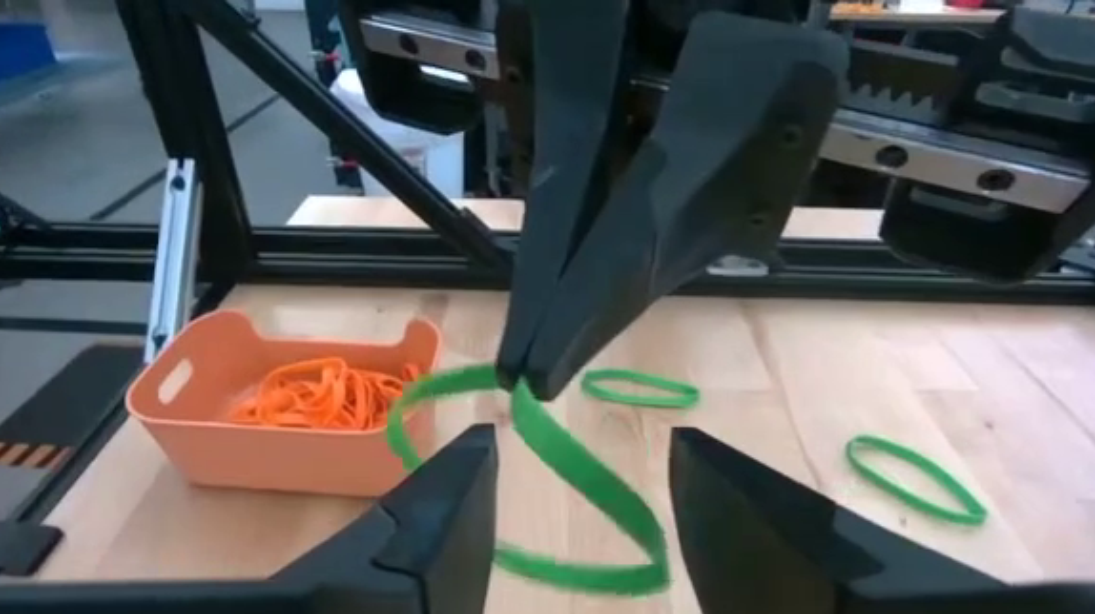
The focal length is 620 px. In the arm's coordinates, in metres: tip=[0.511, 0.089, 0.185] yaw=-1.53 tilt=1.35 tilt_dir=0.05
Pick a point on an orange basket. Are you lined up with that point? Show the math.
Orange basket: pixel (208, 370)
Going straight down, the gripper lands: below the image
Error right in the image ≈ -0.207 m
Error up in the image ≈ 0.219 m
Image right, in the arm's axes = (cos(yaw), sin(yaw)) = (cos(-1.53), sin(-1.53)) = (0.041, -0.999)
Image up, in the arm's axes = (-sin(yaw), cos(yaw)) = (0.999, 0.041)
Move = error right × image right + error up × image up = -0.207 × (0.041, -0.999) + 0.219 × (0.999, 0.041) = (0.210, 0.216) m
Target = tip + move = (0.511, 0.089) + (0.210, 0.216) = (0.721, 0.305) m
Length of the move = √(0.210² + 0.216²) = 0.301 m
Lined up (within 0.02 m)? 0.301 ≥ 0.02, so no
